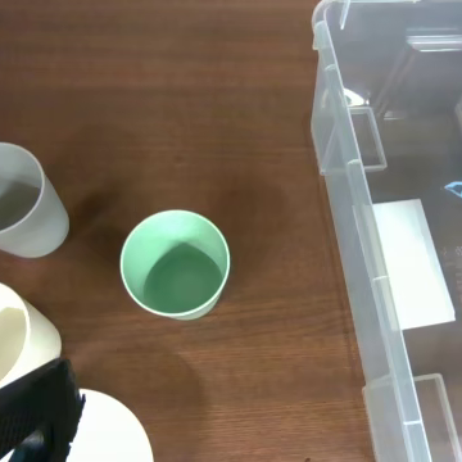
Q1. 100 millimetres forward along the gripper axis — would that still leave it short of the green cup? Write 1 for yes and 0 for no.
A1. 1

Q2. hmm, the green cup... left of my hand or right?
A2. Left.

